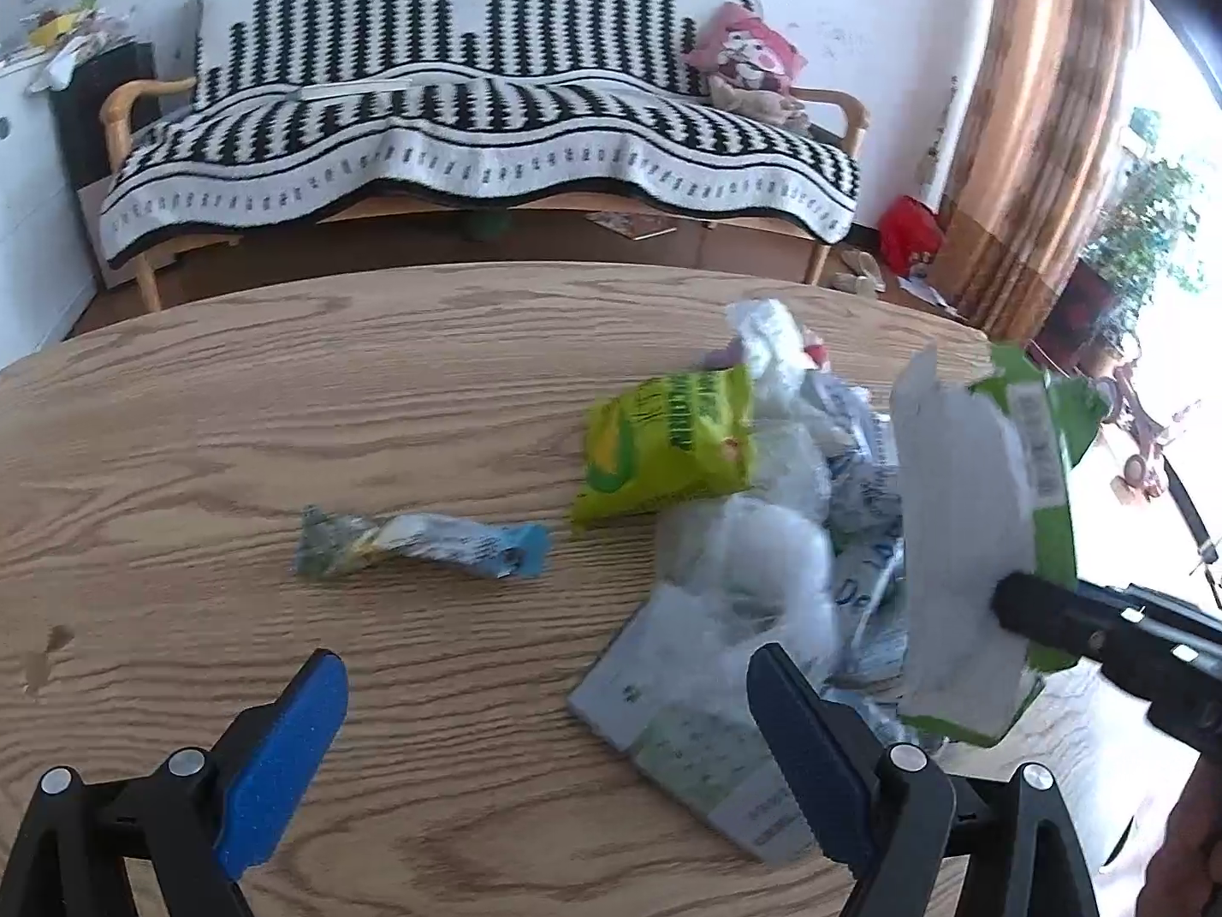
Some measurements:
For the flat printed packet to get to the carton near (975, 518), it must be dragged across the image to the right.
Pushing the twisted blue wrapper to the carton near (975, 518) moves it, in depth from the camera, closer
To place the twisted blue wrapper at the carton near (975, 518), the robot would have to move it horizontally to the right in the image.
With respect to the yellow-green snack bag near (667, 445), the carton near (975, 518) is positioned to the right in the frame.
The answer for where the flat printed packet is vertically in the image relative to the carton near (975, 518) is down.
